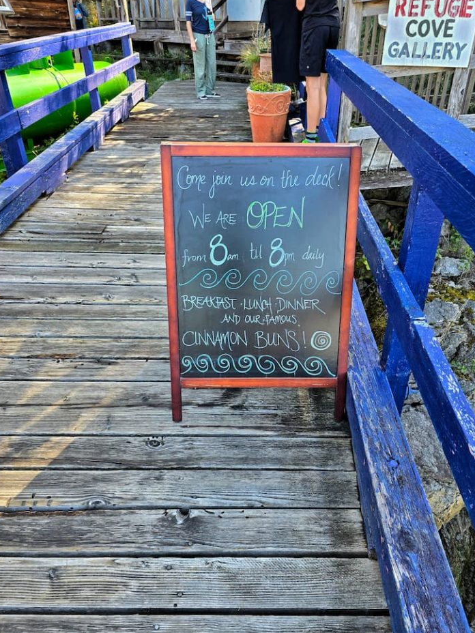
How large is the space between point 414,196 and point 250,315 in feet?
2.37

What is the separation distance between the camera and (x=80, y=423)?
7.04 feet

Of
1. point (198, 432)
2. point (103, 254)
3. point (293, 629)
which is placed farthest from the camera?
point (103, 254)

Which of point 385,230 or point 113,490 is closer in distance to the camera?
point 113,490

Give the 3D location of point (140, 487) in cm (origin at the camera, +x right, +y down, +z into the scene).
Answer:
(-34, 60, 187)

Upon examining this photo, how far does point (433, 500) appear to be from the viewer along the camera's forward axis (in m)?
2.22

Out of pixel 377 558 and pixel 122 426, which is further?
pixel 122 426

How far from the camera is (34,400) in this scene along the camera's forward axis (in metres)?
2.27

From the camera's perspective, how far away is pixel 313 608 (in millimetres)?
1501

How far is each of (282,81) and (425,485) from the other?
4.13 metres

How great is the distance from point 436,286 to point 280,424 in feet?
11.8

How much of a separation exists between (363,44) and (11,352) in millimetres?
4375

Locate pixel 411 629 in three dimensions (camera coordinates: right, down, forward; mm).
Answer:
(414, 746, 1266)

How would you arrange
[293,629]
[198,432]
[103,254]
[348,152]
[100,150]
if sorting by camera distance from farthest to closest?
[100,150] → [103,254] → [198,432] → [348,152] → [293,629]

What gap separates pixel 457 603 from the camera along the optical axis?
1308 millimetres

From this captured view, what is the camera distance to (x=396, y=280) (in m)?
1.73

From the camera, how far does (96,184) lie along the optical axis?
15.5 ft

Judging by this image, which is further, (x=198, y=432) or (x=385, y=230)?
(x=385, y=230)

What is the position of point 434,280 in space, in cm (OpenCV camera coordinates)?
(197, -37, 526)

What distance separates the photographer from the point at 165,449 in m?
2.02

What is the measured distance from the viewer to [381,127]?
6.42 feet

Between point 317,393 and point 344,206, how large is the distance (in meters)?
0.86

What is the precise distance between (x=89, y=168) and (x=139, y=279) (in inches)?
94.3
